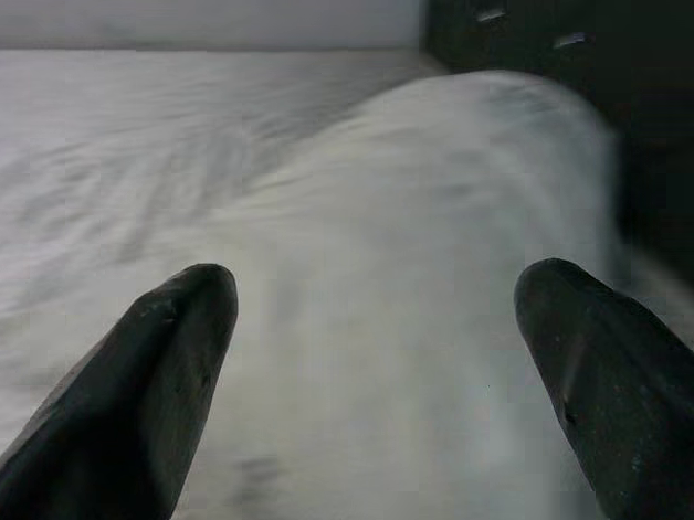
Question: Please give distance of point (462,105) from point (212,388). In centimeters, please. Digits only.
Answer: 38.4

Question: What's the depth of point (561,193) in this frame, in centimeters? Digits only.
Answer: 31.1

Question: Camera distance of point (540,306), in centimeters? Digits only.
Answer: 9.4

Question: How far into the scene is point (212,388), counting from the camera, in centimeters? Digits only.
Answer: 9.2

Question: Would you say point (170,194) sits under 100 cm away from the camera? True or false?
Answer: true

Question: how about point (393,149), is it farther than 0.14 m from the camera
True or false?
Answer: true

